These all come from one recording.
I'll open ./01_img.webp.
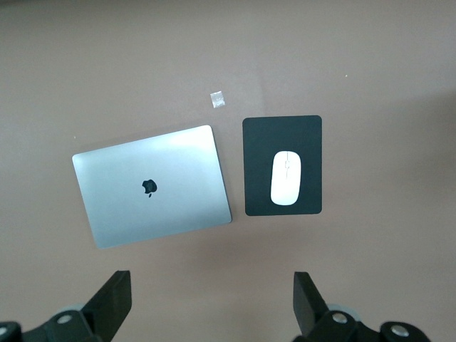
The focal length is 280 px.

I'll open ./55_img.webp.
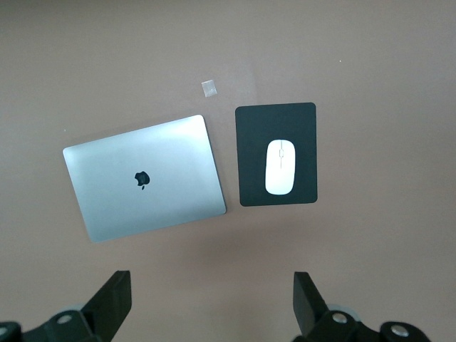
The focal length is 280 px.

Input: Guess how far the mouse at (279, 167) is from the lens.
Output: The distance between the camera and the mouse at (279, 167) comes out to 568 millimeters.
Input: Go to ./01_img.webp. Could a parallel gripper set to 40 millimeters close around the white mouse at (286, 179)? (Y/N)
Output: N
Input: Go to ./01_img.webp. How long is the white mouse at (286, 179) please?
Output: From one end to the other, the white mouse at (286, 179) is roughly 114 millimeters.
